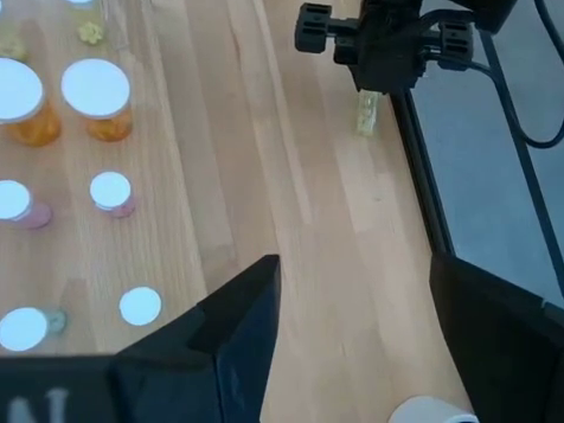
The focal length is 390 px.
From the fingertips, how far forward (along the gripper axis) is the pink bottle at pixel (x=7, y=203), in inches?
Around 5.6 inches
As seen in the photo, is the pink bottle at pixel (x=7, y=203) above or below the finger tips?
Above
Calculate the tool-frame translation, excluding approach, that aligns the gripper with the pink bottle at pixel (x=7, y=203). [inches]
Left by 8.5 inches and down by 1.2 inches
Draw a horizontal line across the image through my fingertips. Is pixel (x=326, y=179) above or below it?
Above
